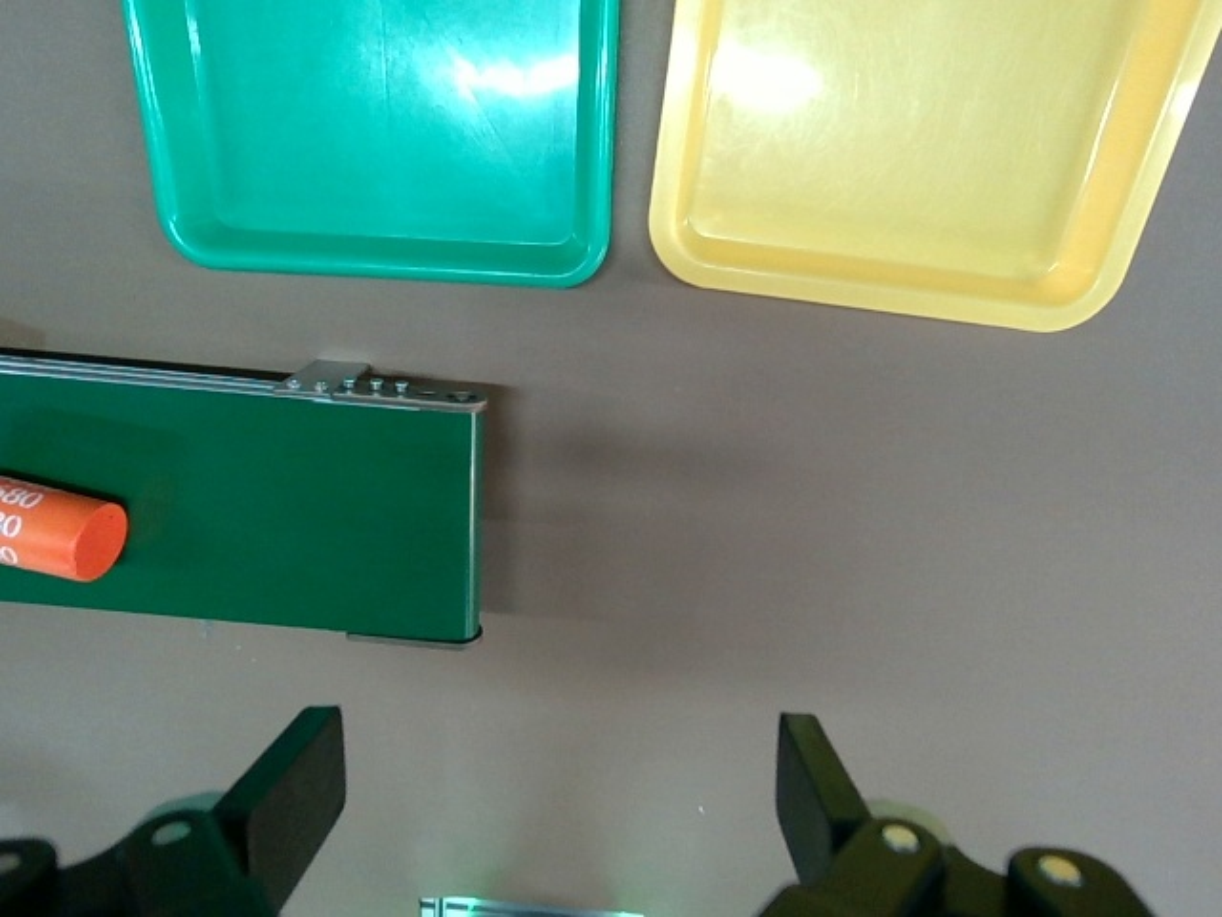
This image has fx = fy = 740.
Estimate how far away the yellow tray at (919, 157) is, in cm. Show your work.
Physical size ≈ 26.4 cm
Edge pixels: (657, 165), (1165, 165)
Size in the image = 1165 - 657 = 508 px
Distance from the camera = focal length * physical size / size in the image = 740 * 26.4 / 508 = 38.5 cm
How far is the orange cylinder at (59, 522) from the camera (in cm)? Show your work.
Physical size ≈ 4.6 cm
Edge pixels: (47, 574), (66, 493)
Size in the image = sqrt((66 - 47)^2 + (574 - 493)^2) = 83 px
Distance from the camera = focal length * physical size / size in the image = 740 * 4.6 / 83 = 41.0 cm
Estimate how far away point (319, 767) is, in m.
0.139
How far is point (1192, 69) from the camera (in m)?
0.365
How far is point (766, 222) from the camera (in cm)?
42.2
